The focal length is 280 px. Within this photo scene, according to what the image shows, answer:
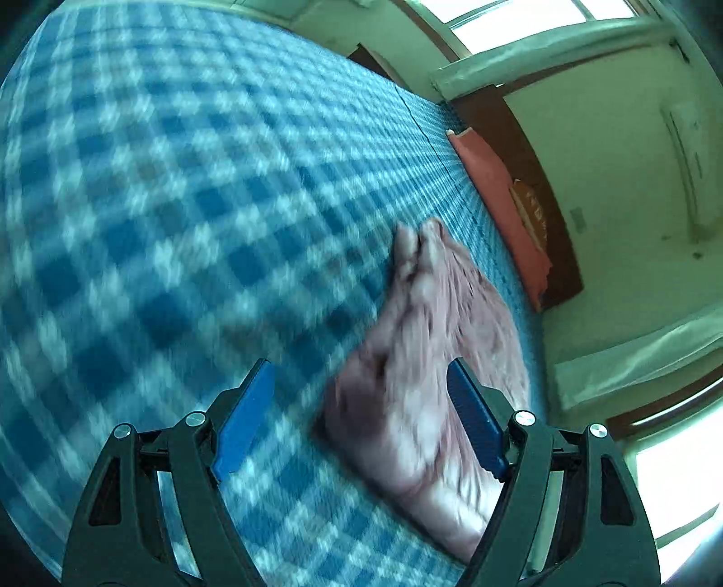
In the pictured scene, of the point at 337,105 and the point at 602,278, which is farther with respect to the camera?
the point at 602,278

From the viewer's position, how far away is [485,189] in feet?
3.70

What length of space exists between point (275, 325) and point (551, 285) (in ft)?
6.31

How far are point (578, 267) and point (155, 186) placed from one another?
2092 mm

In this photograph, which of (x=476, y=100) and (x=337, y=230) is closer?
(x=337, y=230)

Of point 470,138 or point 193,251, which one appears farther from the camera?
point 470,138

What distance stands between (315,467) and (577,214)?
1975 millimetres

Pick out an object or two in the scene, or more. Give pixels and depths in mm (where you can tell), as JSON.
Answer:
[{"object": "pink pillow", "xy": [493, 189], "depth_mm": 1139}, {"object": "headboard", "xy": [533, 180], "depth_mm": 1339}, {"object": "pink garment", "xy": [425, 361]}, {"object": "blue-and-white checked bedsheet", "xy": [181, 203], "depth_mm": 121}]

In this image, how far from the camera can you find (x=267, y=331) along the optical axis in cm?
14.4

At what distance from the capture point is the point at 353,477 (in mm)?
153

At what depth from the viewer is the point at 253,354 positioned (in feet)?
0.44

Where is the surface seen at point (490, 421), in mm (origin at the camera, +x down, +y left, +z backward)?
(39, -40, -74)

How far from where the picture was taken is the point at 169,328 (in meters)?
0.10

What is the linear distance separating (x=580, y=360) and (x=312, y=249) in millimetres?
1110

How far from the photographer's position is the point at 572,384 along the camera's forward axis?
0.79 meters

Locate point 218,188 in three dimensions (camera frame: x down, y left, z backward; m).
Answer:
(-0.062, 0.084, -0.142)

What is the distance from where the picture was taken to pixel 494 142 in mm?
1325

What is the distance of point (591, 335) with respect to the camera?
123.7cm
